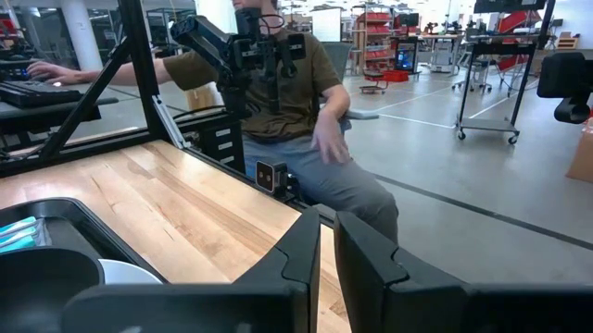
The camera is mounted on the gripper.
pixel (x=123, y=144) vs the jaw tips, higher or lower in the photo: higher
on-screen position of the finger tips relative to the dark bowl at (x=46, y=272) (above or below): above
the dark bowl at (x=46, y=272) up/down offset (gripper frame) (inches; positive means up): -4
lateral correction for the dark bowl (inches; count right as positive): -8
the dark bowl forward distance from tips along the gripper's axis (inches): 4
